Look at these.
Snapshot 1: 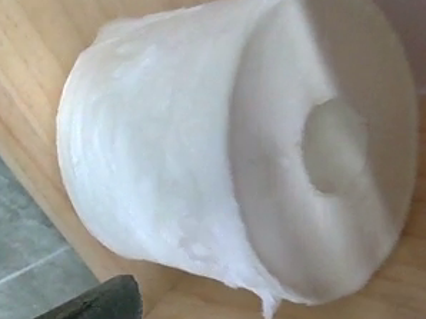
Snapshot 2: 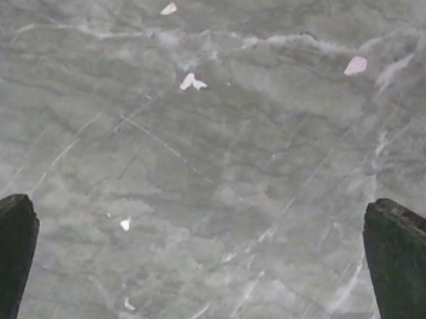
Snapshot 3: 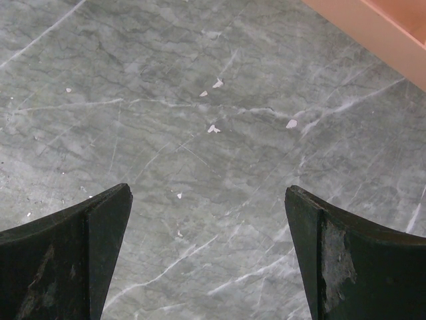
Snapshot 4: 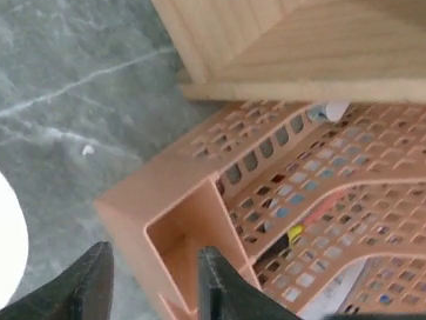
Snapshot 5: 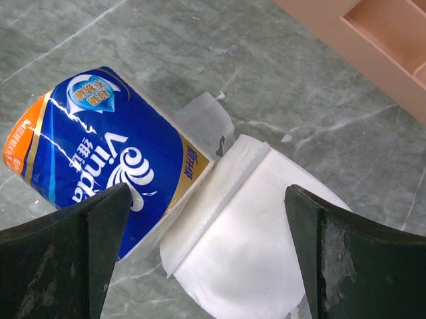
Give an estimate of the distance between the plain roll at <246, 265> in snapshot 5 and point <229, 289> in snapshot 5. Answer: The actual distance between the plain roll at <246, 265> in snapshot 5 and point <229, 289> in snapshot 5 is close to 1.7 cm.
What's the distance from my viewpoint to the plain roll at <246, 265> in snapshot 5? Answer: The depth of the plain roll at <246, 265> in snapshot 5 is 15.9 cm.
